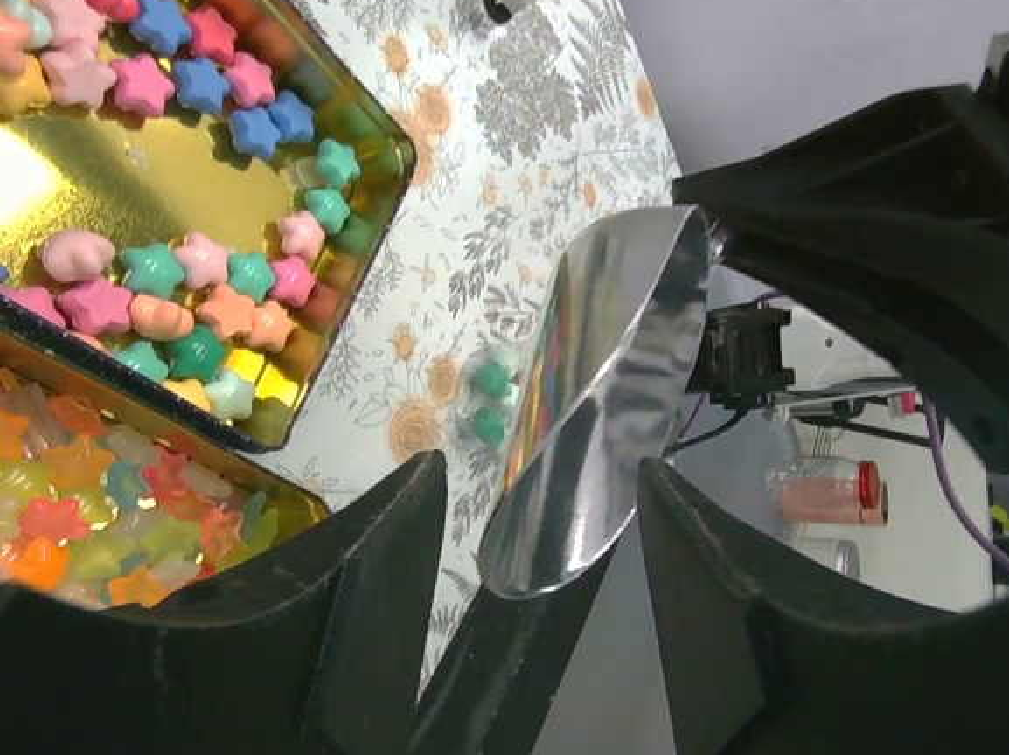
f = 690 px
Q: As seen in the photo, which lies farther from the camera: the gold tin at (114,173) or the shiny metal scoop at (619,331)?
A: Probably the gold tin.
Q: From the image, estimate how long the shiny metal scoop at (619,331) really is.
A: That's around 0.099 meters.
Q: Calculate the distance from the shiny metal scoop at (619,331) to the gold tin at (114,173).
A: The distance is about 0.232 meters.
